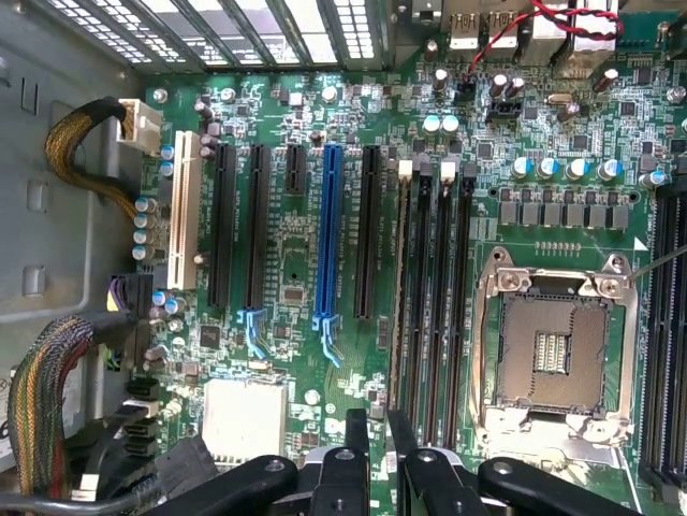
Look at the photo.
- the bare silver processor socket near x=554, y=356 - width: 78 millimetres
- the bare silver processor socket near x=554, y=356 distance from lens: 213 millimetres
